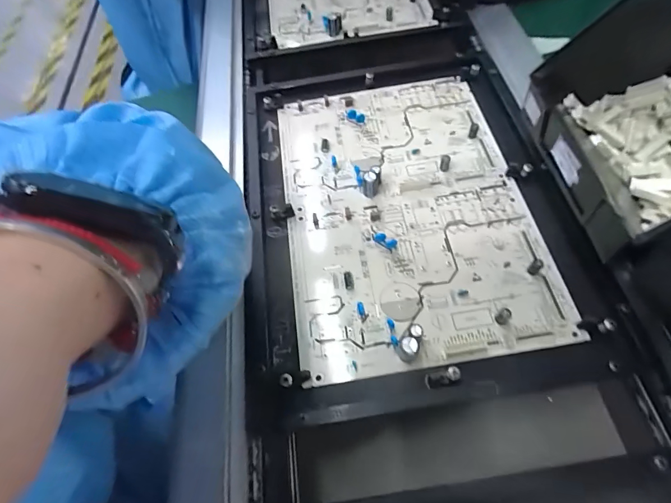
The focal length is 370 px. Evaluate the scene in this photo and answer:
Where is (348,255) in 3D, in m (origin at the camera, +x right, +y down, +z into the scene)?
(0.011, 0.003, 0.293)

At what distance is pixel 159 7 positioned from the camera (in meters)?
0.64

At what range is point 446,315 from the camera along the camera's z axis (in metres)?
0.26

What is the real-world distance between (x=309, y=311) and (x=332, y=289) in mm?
24

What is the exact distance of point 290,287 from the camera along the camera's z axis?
0.29m

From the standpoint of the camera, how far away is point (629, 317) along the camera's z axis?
23.9 cm

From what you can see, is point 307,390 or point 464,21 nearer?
point 307,390

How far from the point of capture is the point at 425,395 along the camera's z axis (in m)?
0.23

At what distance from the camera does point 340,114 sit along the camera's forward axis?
0.38 m

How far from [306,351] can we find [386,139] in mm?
215

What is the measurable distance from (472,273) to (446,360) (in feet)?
0.23

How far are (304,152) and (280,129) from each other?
1.67 inches

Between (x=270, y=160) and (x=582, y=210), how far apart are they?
0.26 m

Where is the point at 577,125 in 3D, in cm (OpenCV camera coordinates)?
(18.9, -9.8, 28.3)

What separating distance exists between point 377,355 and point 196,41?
2.181ft

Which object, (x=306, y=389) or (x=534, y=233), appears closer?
(x=306, y=389)

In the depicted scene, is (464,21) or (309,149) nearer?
(309,149)

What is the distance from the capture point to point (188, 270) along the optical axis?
0.14 m

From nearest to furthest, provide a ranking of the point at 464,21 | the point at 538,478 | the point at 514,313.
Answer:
1. the point at 538,478
2. the point at 514,313
3. the point at 464,21

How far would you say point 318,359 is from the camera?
256 mm

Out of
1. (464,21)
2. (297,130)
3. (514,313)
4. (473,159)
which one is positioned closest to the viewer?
(514,313)

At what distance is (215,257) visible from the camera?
0.473ft

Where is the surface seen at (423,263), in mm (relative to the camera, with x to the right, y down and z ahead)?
(69, 9, 283)
